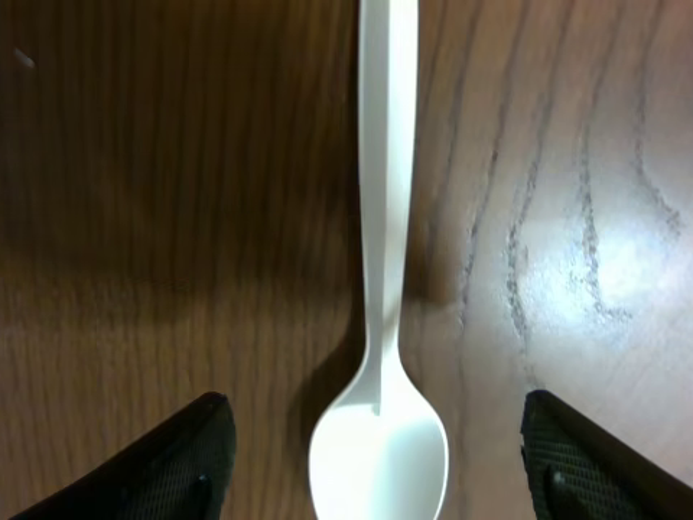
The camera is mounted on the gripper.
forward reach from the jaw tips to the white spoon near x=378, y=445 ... 22 mm.
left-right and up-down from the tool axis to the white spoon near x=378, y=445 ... 3 mm to the right and 27 mm down.
